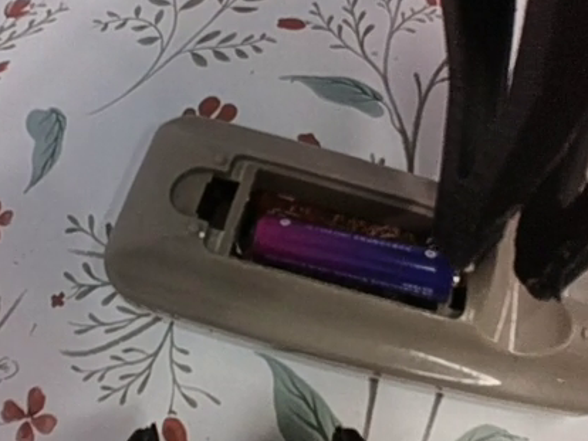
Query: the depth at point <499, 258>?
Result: 101 millimeters.
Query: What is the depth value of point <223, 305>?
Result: 96 millimeters.
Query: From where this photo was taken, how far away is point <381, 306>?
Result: 96 millimeters.
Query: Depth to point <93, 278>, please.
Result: 113 millimeters.
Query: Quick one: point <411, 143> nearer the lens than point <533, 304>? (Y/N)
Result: N.
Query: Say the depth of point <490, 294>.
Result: 98 millimeters.
